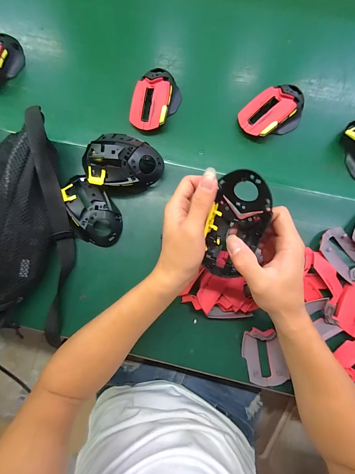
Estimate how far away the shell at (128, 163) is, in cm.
35.7
